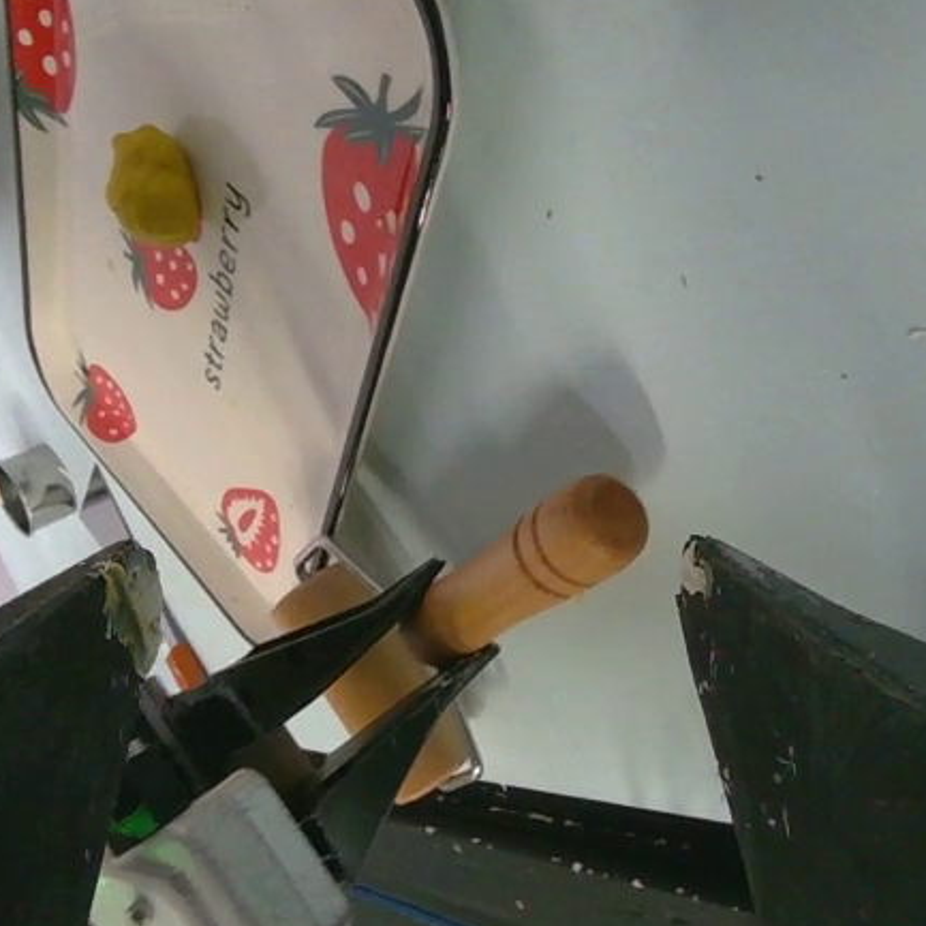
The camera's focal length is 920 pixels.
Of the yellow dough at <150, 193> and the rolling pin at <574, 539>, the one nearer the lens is the rolling pin.
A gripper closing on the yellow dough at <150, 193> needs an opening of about 0.036 m.
